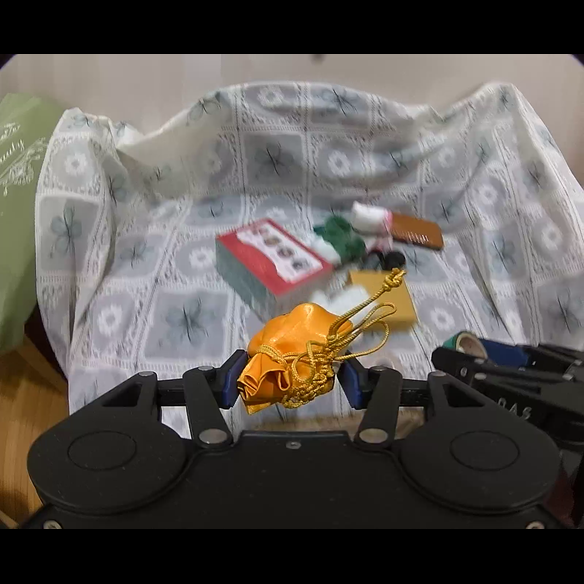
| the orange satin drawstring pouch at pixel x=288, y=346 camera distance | 12.5 cm. |
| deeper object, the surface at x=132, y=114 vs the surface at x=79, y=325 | The surface at x=132, y=114. |
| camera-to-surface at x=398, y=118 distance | 39.3 cm. |
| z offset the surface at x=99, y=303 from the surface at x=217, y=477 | 27.0 cm. |
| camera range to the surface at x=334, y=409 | 26.9 cm. |
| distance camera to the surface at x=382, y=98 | 38.0 cm. |
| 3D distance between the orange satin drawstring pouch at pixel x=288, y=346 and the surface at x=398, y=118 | 47.3 cm. |
